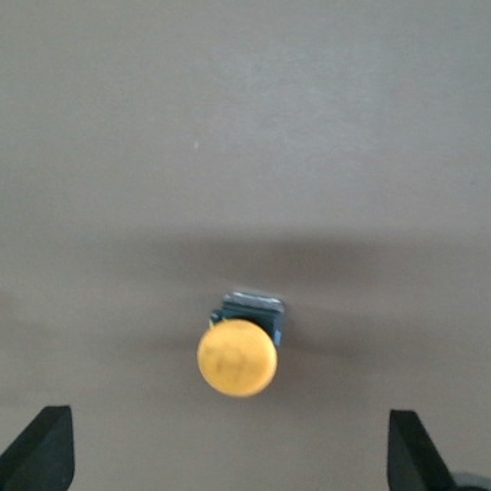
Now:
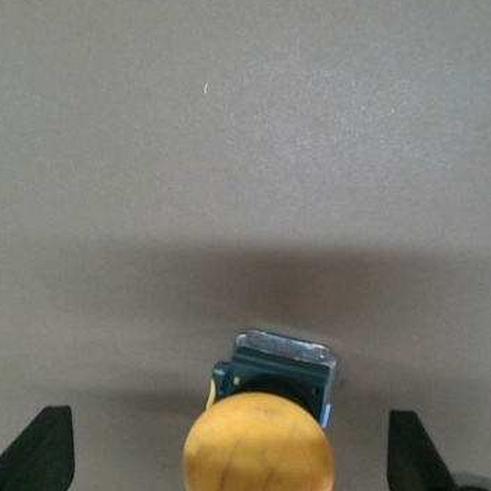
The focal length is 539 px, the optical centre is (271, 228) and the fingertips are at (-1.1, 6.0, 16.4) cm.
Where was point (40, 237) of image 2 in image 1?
[95, 241]
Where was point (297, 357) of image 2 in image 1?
[260, 306]
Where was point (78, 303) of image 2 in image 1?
[122, 281]
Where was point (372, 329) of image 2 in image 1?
[307, 288]
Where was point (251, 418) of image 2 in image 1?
[232, 332]
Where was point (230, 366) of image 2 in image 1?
[221, 312]
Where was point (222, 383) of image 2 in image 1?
[216, 320]
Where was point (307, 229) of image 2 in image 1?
[264, 228]
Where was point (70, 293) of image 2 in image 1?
[116, 275]
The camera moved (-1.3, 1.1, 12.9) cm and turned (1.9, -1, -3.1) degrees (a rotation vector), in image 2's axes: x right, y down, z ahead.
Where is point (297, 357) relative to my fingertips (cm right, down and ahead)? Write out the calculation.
Match in image 1: (260, 306)
Lens distortion: small
Without the rotation = (260, 306) rotated by (-1.9, 1, 3.1) degrees = (265, 324)
Disparity in y = 324 − 357 = -33 px
Pixels from centre = 324 − 228 = 96 px
Depth = (focal length × move down − pixels from centre × move ahead) / disparity = (539 × 1.1 − 96 × 12.9) / (-33) = (592.9 − 1238.4) / (-33) = -645.5 / (-33) = 19.6 cm
Right of the camera = (x − centre x) × depth / focal length = (297 − 271) × 19.6 / 539 = 0.9 cm
Down from the camera = (y − centre y) × depth / focal length = (357 − 228) × 19.6 / 539 = 4.7 cm
Offset = (right, down, depth) − fingertips = (0.9, 4.7, 19.6) − (-1.1, 6.0, 16.4) = (2.0, -1.3, 3.2) cm
If I closed now, would that point be between the fingertips? no
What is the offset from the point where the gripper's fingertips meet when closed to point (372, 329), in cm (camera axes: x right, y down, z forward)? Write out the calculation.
Match in image 1: (307, 288)
Lens distortion: small
Without the rotation = (307, 288) rotated by (-1.9, 1, 3.1) degrees = (313, 308)
Disparity in x = 313 − 372 = -59 px
Pixels from centre = 313 − 271 = 42 px
Depth = (focal length × move right − pixels from centre × move ahead) / disparity = (539 × (-1.3) − 42 × 12.9) / (-59) = (-700.7 − 541.8) / (-59) = -1242.5 / (-59) = 21.1 cm
Right of the camera = (x − centre x) × depth / focal length = (372 − 271) × 21.1 / 539 = 4.0 cm
Down from the camera = (y − centre y) × depth / focal length = (329 − 228) × 21.1 / 539 = 4.0 cm
Offset = (right, down, depth) − fingertips = (4.0, 4.0, 21.1) − (-1.1, 6.0, 16.4) = (5.1, -2.0, 4.7) cm
If I closed now, would that point be between the fingertips? no
